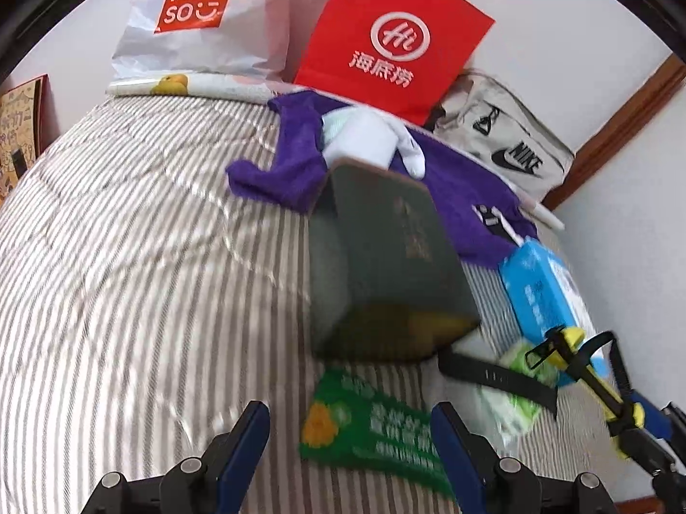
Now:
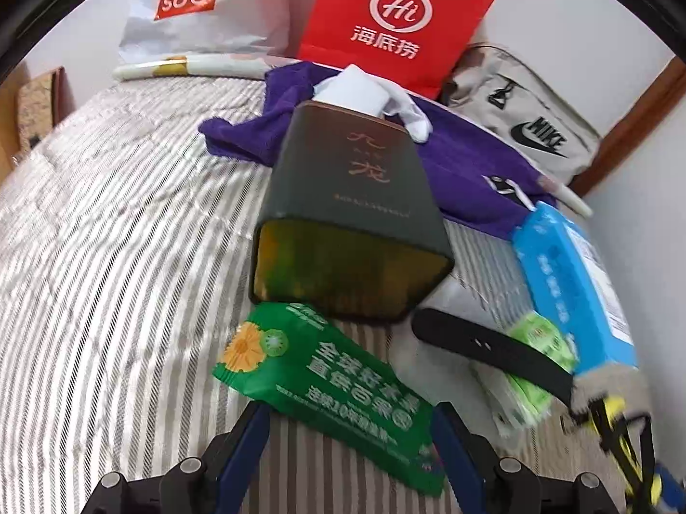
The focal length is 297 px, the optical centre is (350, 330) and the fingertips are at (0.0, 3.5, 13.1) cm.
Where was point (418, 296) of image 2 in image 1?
[447, 344]
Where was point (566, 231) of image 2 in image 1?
[549, 266]
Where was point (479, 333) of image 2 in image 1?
[493, 370]
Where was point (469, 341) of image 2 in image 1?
[482, 375]
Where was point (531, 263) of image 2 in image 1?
[517, 293]
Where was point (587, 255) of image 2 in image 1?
[566, 285]
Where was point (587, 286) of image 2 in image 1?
[568, 316]
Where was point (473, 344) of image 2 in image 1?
[488, 378]
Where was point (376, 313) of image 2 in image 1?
[408, 355]
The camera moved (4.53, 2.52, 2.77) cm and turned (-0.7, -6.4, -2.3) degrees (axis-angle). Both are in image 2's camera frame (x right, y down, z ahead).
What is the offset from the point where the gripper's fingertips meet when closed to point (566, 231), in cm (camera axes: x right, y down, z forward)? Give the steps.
In image 1: (549, 266)
Lens distortion: too large to triangulate
Depth ≈ 19.6 cm
Right of the camera ≈ 18.7 cm
Down from the camera ≈ -8.6 cm
From the fingertips = (right, down, depth) - fingertips = (18.7, -8.6, 19.6) - (0.0, 3.5, 13.1) = (18.7, -12.1, 6.5) cm
Between the fingers? no
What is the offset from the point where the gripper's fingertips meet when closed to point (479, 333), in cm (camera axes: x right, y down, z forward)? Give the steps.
In image 1: (493, 370)
Lens distortion: too large to triangulate
Depth ≈ 14.8 cm
Right of the camera ≈ 6.9 cm
Down from the camera ≈ 0.1 cm
From the fingertips = (right, down, depth) - fingertips = (6.9, 0.1, 14.8) - (0.0, 3.5, 13.1) = (6.9, -3.4, 1.7) cm
Between the fingers? no
